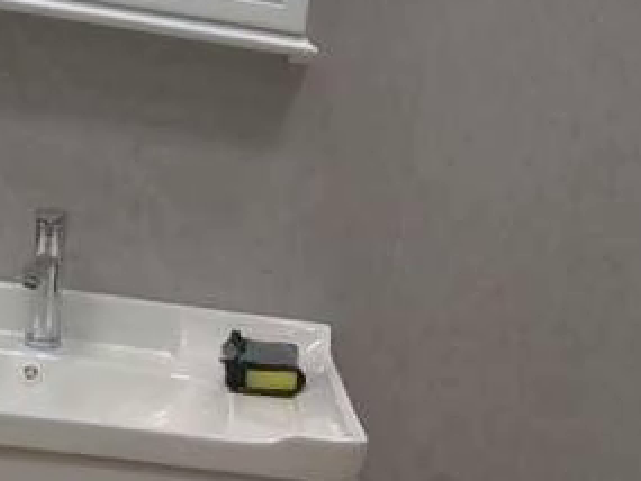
Tell me the distance between the camera and pixel (556, 169).
4.2 feet

Check whether the distance from the camera to the towel at (264, 367) is below 2 feet. True or false?
False

Could you estimate how far pixel (561, 421) is from the camera?
4.3 feet

what depth is pixel (516, 452) at
4.3 feet

Quick one: depth of pixel (154, 133)?
4.0 feet

What's the depth to pixel (374, 387)?
4.2 feet

How far away from the viewer does pixel (331, 342) sit?
4.2 feet

